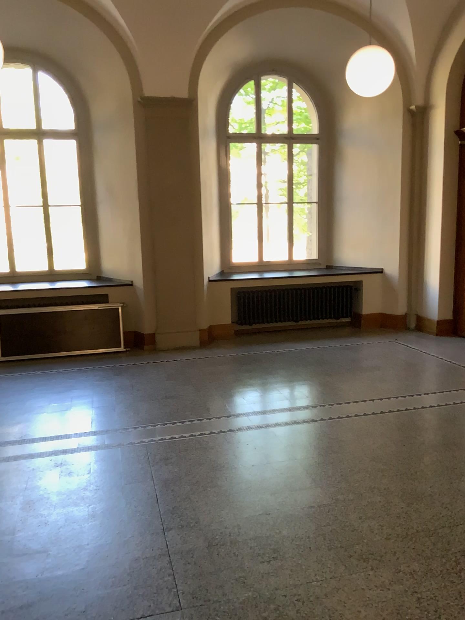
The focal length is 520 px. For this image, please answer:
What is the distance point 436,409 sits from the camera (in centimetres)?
442

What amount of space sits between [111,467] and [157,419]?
93 cm

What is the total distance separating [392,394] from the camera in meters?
4.84

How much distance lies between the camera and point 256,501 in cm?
305

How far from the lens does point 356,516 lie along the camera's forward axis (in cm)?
288

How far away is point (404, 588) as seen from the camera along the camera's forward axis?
231 cm

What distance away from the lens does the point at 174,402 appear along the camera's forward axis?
16.0 ft

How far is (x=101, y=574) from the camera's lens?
245 centimetres

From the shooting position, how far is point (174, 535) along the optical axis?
108 inches

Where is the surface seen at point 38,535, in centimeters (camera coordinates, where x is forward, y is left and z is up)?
(278, 104, -125)

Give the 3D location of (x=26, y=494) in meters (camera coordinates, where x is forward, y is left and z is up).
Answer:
(3.21, 1.28, -1.19)

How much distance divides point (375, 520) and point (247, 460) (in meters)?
1.04

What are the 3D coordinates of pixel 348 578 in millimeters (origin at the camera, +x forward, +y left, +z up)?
(2379, -541, -1272)

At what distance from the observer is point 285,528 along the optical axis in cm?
278

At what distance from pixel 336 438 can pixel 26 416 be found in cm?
264
